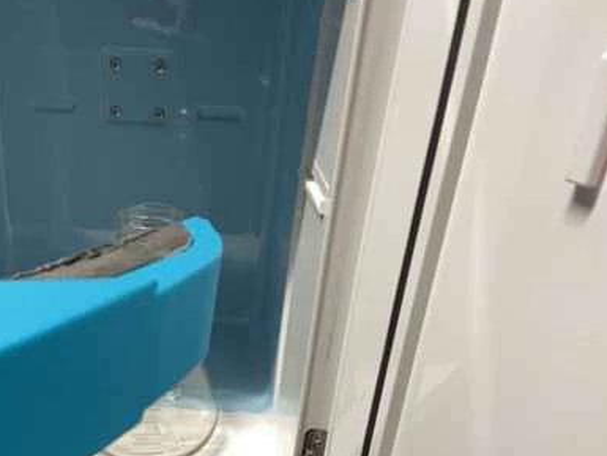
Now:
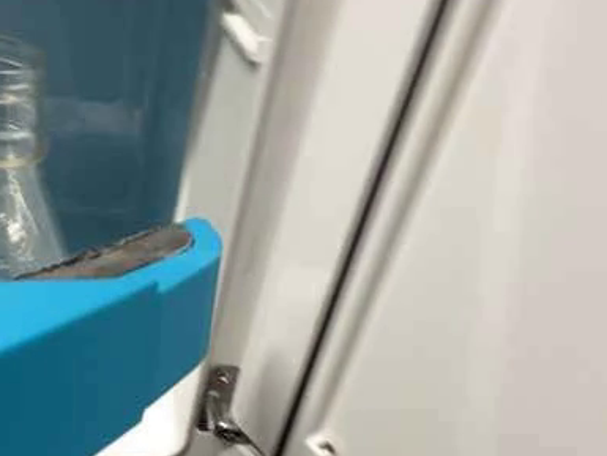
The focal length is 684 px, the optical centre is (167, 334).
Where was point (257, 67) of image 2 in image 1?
[323, 217]
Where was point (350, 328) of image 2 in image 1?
[396, 393]
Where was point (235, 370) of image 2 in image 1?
[324, 433]
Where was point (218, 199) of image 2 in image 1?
[306, 305]
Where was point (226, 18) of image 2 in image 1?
[307, 183]
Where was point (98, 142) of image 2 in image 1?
[226, 266]
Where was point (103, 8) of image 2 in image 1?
[228, 170]
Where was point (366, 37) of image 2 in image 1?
[388, 199]
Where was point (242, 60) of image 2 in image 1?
[315, 213]
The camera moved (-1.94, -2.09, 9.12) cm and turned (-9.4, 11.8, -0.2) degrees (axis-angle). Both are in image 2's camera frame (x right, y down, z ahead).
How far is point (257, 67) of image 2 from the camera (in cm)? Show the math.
In image 1: (323, 217)
Lens distortion: small
Without the rotation = (323, 217) rotated by (9.4, -11.8, 0.2) degrees = (183, 102)
Parallax in x = 183 − 257 = -74 px
Pixels from centre = 183 − 167 = 16 px
Depth = (focal length × move right − pixels from centre × move ahead) / parallax = (684 × (-1.94) − 16 × 9.12) / (-74) = (-1326.96 − 145.92) / (-74) = -1472.88 / (-74) = 19.9 cm
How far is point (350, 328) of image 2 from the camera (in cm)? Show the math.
In image 1: (396, 393)
Lens distortion: small
Without the rotation = (396, 393) rotated by (9.4, -11.8, 0.2) degrees = (247, 281)
Parallax in x = 247 − 350 = -103 px
Pixels from centre = 247 − 167 = 80 px
Depth = (focal length × move right − pixels from centre × move ahead) / parallax = (684 × (-1.94) − 80 × 9.12) / (-103) = (-1326.96 − 729.6) / (-103) = -2056.56 / (-103) = 20.0 cm
